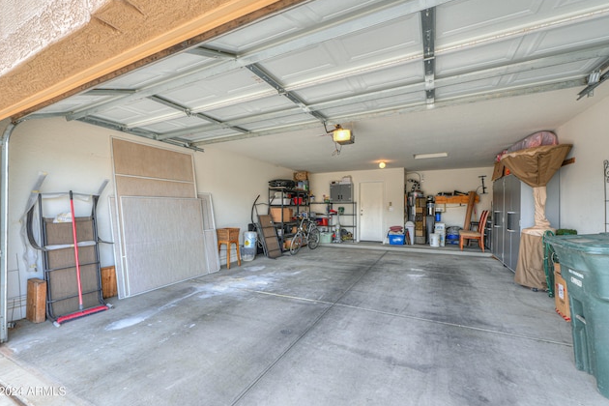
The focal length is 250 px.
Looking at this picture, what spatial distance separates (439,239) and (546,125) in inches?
164

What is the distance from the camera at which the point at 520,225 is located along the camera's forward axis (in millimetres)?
4164

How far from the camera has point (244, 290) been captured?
12.6 feet

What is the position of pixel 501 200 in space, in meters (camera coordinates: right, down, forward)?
(4.12, -0.05, 5.20)

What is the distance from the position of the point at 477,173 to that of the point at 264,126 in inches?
288

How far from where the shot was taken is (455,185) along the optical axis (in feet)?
26.8

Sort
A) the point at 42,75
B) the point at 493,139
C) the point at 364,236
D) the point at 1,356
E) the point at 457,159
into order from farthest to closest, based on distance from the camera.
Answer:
the point at 364,236
the point at 457,159
the point at 493,139
the point at 1,356
the point at 42,75

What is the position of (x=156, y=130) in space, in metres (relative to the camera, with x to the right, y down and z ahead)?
(-2.39, -1.17, 4.05)

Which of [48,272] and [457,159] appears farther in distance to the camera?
[457,159]

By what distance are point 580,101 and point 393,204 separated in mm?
5451

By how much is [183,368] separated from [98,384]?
1.86 feet

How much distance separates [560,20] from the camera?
1.62 metres

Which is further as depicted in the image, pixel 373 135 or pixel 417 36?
pixel 373 135

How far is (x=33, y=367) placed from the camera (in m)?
2.05

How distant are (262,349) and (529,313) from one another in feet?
10.0

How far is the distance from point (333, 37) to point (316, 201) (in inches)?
309

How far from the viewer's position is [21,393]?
176cm

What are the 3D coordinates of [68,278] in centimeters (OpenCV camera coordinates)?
(-290, 93, 309)

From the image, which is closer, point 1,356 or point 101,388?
point 101,388

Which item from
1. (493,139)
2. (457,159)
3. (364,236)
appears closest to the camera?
(493,139)

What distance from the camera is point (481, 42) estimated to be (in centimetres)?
182

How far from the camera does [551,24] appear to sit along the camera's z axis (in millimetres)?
1648

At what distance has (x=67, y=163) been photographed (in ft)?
11.0
